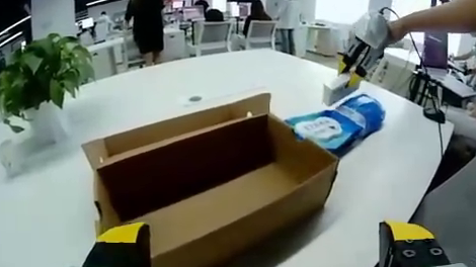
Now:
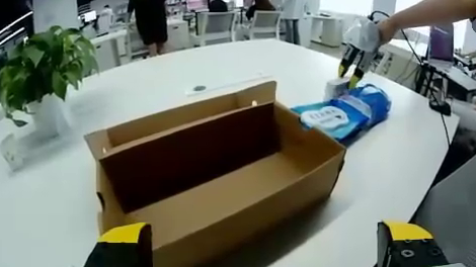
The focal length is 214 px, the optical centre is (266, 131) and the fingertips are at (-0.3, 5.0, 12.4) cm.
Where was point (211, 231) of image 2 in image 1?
[208, 240]
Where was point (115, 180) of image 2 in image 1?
[112, 189]
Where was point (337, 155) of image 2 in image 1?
[330, 165]
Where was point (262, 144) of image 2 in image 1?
[257, 155]
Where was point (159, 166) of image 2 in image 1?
[155, 176]
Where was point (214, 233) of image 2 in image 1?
[210, 242]
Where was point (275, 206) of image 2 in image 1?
[271, 216]
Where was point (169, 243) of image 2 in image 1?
[166, 251]
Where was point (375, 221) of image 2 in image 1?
[375, 224]
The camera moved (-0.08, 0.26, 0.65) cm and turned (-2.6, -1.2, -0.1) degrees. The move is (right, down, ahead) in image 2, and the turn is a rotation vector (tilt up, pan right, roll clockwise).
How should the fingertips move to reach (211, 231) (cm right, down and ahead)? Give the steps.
In image 1: (208, 240)
Lens distortion: too large to triangulate
Depth by eye ≈ 17.0 cm
Right of the camera ≈ -4.8 cm
Down from the camera ≈ 8.9 cm
From the fingertips = (right, down, depth) − fingertips = (-4.8, 8.9, 17.0) − (-0.3, 5.0, 12.4) = (-4.5, 3.9, 4.6) cm
Is that point where the fingertips would close? no
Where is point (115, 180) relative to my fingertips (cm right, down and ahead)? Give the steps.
In image 1: (112, 189)
Lens distortion: too large to triangulate
Depth by eye ≈ 23.4 cm
Right of the camera ≈ -20.5 cm
Down from the camera ≈ 6.8 cm
From the fingertips = (right, down, depth) − fingertips = (-20.5, 6.8, 23.4) − (-0.3, 5.0, 12.4) = (-20.2, 1.8, 11.0) cm
Is that point where the fingertips would close? no
